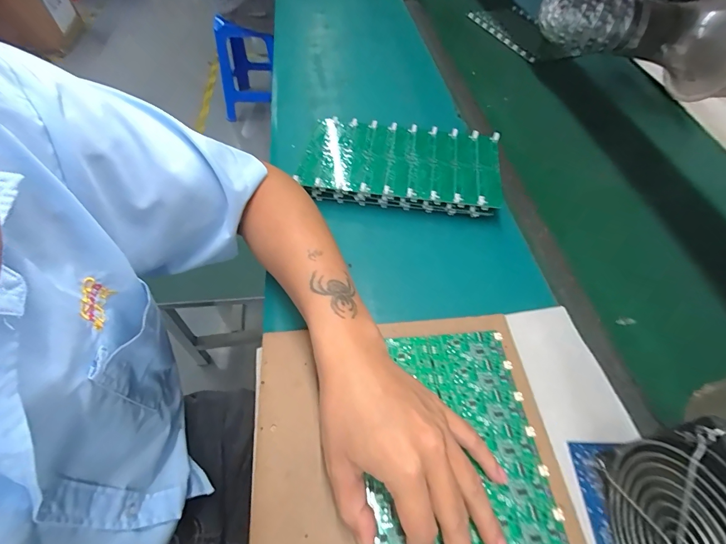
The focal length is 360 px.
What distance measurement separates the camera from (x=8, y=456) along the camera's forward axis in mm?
202

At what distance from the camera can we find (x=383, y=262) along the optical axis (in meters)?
0.46

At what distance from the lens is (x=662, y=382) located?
1.084ft

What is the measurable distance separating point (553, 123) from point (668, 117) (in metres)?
0.20

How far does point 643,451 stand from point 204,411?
47.4 cm

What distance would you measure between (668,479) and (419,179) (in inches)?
13.93

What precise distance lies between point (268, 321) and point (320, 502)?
0.538 ft

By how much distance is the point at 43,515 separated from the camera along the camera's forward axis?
262mm

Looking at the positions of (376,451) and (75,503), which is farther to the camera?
(75,503)

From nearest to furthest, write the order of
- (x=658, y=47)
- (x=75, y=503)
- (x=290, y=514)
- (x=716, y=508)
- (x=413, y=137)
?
1. (x=716, y=508)
2. (x=290, y=514)
3. (x=75, y=503)
4. (x=413, y=137)
5. (x=658, y=47)

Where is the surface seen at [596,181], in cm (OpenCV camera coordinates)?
(35.3, -13.7, 54.9)

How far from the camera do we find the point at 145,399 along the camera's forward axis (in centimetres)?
34.6

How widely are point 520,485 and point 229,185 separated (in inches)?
13.57

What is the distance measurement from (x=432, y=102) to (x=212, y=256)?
440 millimetres

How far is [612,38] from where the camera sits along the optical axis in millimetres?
540

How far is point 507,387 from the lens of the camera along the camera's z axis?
0.32 metres

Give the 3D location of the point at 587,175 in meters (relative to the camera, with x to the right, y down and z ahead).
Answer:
(0.345, -0.149, 0.560)

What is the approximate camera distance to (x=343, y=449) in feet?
0.78

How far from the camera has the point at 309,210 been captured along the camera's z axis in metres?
0.37

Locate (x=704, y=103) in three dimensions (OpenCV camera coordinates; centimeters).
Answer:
(59.8, -29.5, 63.6)

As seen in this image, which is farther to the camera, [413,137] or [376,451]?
[413,137]

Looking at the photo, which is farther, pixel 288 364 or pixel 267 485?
pixel 288 364

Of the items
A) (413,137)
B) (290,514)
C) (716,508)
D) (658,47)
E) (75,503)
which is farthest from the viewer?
(658,47)
